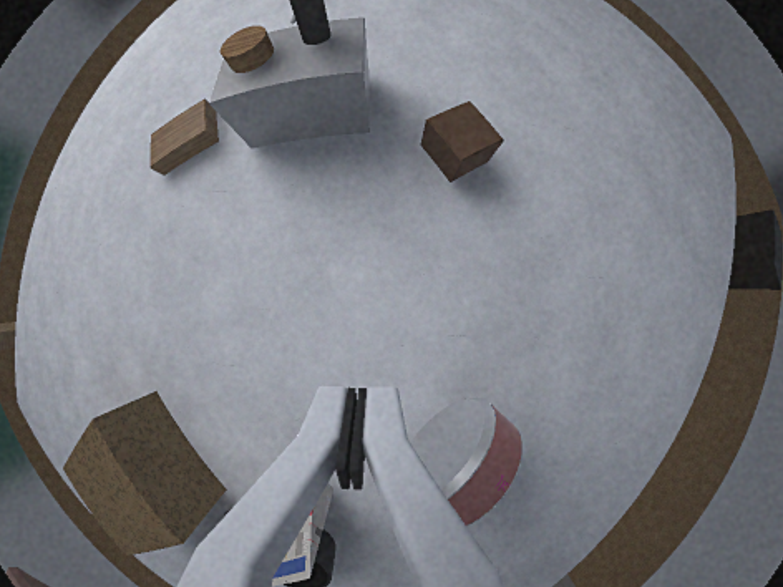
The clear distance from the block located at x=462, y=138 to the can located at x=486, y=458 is 14.7 cm.
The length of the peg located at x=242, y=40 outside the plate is 1.8 cm.
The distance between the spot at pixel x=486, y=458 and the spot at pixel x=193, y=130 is 31.0 cm.
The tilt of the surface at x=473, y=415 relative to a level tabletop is 90 degrees.
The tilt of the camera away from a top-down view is 1 degree.
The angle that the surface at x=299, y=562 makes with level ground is 76 degrees.
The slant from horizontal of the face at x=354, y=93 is 90 degrees.
